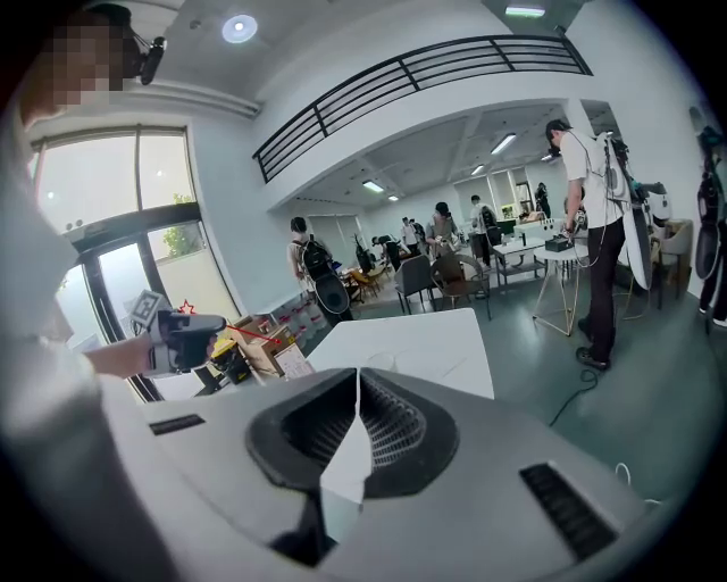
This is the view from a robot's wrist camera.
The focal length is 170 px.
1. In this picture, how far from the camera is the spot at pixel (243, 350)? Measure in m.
approx. 2.08 metres
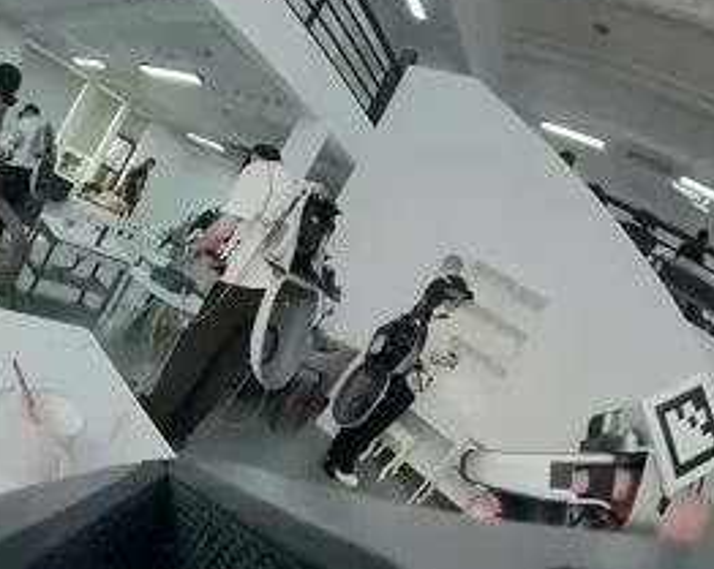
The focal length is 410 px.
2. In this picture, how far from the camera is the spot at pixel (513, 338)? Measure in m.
approx. 3.76 metres
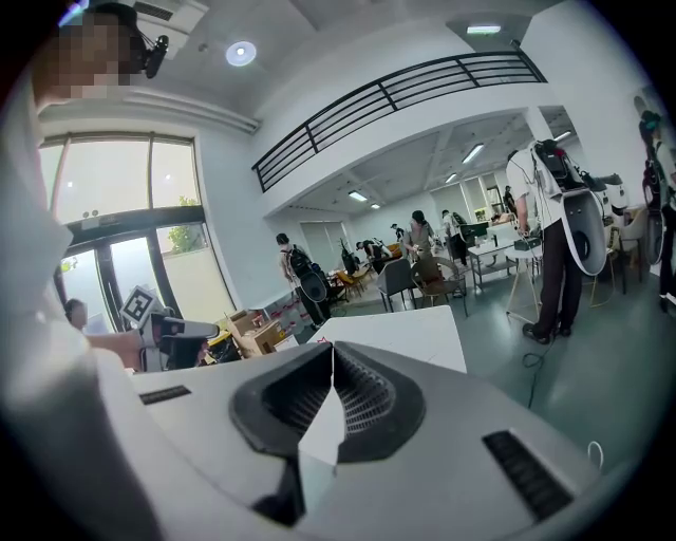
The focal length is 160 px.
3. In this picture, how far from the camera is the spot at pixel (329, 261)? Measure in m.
approx. 5.27 metres
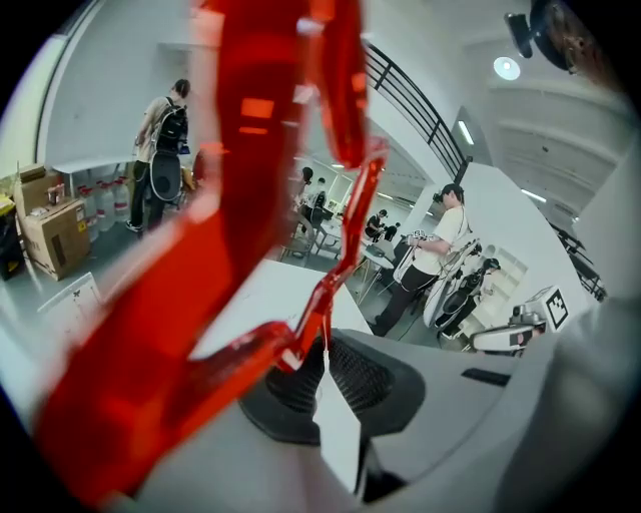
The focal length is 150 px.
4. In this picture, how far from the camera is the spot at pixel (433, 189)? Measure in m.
approx. 2.77 metres
